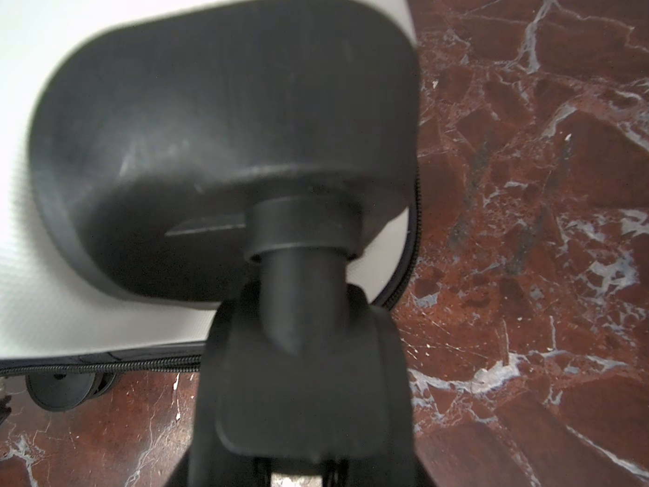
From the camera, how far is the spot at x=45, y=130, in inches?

Estimated at 2.3 inches.

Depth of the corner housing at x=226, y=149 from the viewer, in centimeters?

The camera is 5.1 centimeters from the corner housing at x=226, y=149.

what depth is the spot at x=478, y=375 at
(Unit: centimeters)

About 23.0 centimeters.

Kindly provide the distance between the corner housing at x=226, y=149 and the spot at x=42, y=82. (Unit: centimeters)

It comes to 4.7 centimeters.

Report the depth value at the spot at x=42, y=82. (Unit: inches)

About 2.3 inches.

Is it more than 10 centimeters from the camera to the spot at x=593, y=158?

Yes.

